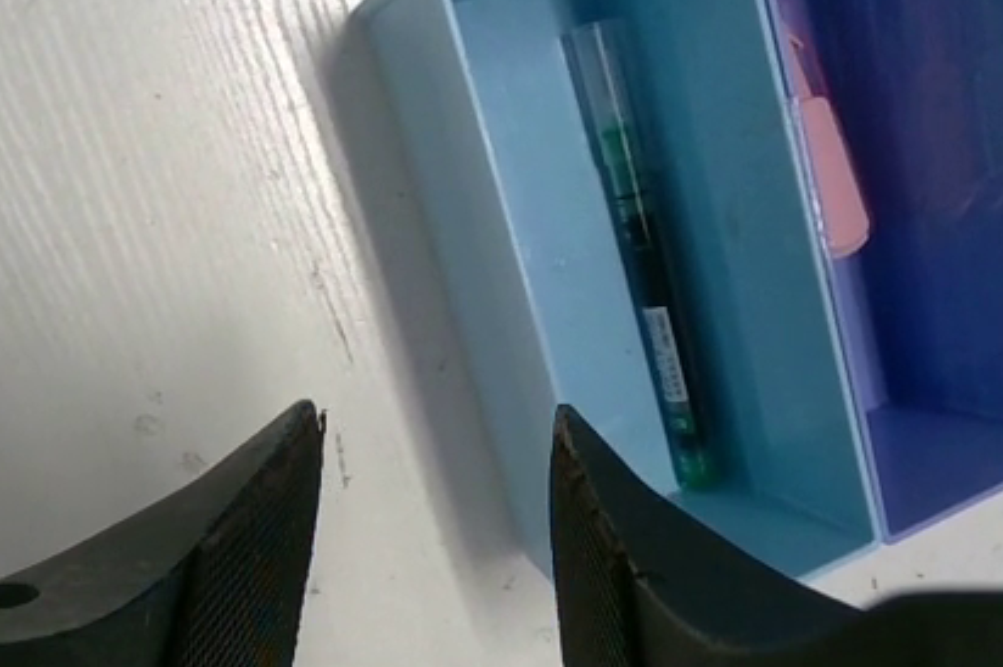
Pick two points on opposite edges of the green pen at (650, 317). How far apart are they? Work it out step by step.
Actual span ≈ 14.0 cm
Edge pixels: (590, 26), (686, 486)
Apparent span = √((686 − 590)² + (486 − 26)²) = 470 px
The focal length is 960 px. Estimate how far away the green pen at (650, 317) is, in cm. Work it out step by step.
Distance = focal length × actual span / apparent span = 960 × 14.0 / 470 = 28.6 cm
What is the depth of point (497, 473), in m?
0.281
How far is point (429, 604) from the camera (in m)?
0.279
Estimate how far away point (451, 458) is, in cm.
27.6
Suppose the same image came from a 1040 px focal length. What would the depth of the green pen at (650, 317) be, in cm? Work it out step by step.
Distance = focal length × actual span / apparent span = 1040 × 14.0 / 470 = 31.0 cm
